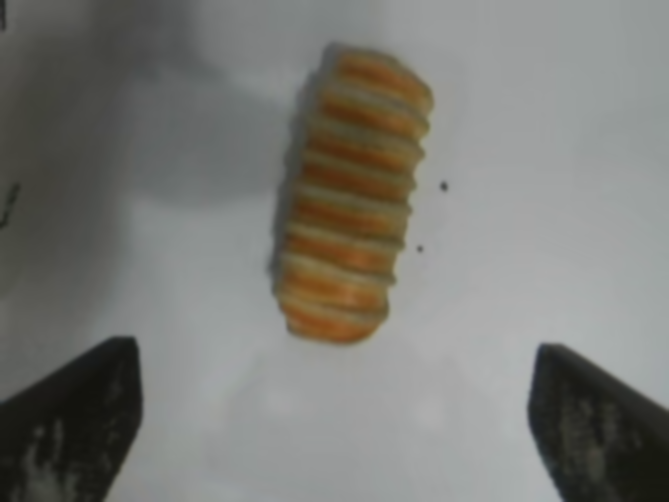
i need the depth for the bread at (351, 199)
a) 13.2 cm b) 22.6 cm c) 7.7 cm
b
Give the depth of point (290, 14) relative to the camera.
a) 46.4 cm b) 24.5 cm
b
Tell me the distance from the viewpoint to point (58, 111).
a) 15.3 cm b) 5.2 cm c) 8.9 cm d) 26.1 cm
d
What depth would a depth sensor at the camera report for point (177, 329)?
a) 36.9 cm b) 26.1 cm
b
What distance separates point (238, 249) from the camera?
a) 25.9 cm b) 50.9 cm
a
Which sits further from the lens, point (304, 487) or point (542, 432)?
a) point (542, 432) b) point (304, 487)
b
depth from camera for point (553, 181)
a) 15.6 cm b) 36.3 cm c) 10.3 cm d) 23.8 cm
d
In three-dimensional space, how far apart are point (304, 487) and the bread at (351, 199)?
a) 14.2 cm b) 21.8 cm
a
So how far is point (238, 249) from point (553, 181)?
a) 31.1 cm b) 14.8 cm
b
